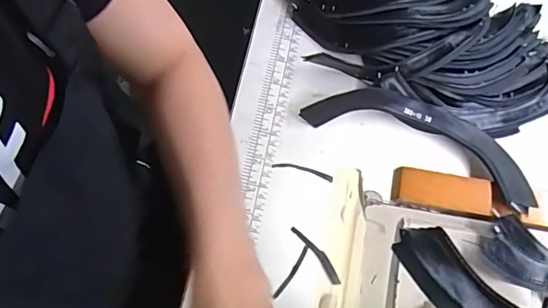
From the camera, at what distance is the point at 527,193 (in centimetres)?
39.8

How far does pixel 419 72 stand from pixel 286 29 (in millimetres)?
133

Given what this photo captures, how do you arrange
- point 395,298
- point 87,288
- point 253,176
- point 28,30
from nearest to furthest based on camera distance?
1. point 28,30
2. point 87,288
3. point 395,298
4. point 253,176

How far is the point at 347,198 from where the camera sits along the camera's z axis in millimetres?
413

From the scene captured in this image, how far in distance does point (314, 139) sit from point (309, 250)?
9.7cm

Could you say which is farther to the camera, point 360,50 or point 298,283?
point 360,50

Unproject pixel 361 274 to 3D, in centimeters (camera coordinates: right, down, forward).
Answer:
(7.1, 9.8, 39.3)

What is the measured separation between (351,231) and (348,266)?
3.0cm

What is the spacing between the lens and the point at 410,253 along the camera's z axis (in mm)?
230

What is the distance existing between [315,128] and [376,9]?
120mm

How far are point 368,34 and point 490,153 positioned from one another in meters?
0.150

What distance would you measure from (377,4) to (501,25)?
118 millimetres

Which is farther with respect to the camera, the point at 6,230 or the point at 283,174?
the point at 283,174

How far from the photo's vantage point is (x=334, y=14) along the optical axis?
44.1 cm

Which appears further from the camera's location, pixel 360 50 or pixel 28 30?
pixel 360 50

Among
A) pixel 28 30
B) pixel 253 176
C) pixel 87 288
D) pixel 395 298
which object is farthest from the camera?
pixel 253 176

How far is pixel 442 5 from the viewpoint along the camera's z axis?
1.412ft

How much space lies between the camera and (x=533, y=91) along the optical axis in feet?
1.428

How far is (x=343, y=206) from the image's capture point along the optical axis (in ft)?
1.351

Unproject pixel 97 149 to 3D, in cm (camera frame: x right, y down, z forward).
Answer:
(-10.9, -0.3, 29.8)

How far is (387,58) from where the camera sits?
1.423 feet

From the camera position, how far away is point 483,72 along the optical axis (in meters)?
0.429

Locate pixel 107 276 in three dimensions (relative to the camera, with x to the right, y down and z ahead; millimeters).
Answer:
(-114, 84, 329)
